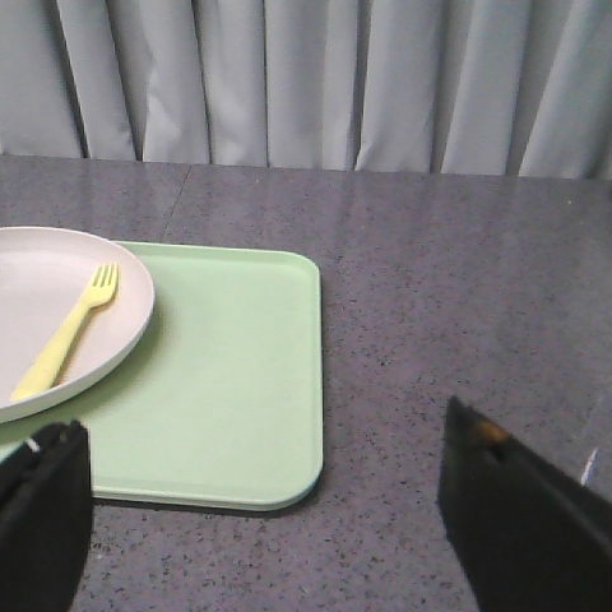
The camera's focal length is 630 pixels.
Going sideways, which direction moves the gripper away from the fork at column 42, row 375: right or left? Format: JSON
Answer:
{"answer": "right"}
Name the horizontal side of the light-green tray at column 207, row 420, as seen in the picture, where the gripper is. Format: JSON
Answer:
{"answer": "right"}
